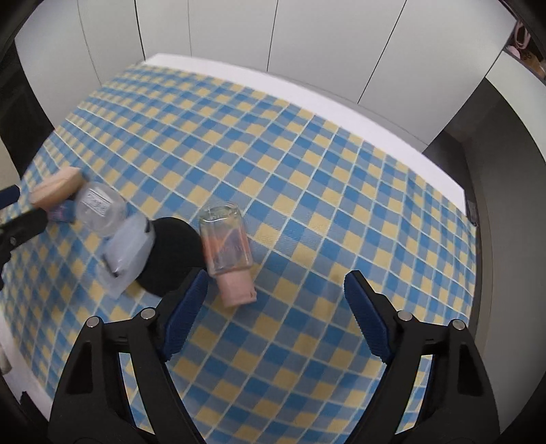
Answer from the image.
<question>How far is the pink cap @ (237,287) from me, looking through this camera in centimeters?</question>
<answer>10.8 centimeters</answer>
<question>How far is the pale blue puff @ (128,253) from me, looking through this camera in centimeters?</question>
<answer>10.1 centimeters</answer>
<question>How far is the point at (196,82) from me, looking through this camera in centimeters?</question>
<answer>21.1 centimeters</answer>
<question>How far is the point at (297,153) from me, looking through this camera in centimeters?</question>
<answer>17.9 centimeters</answer>
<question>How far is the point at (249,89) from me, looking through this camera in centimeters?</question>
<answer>21.2 centimeters</answer>
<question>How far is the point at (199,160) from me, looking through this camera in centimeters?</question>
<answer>16.3 centimeters</answer>
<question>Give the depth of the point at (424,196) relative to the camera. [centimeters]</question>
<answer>18.3 centimeters</answer>
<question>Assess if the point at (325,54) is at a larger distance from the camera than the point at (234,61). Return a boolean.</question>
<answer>false</answer>
